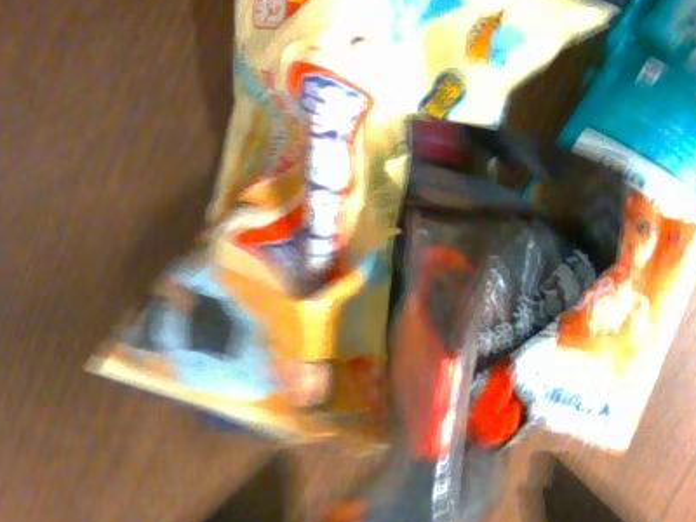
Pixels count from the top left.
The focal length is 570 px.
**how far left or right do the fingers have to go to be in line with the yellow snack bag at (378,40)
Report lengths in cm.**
1.1 cm left

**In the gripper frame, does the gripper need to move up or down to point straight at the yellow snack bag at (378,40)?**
Up

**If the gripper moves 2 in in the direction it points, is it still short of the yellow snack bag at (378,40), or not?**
Yes

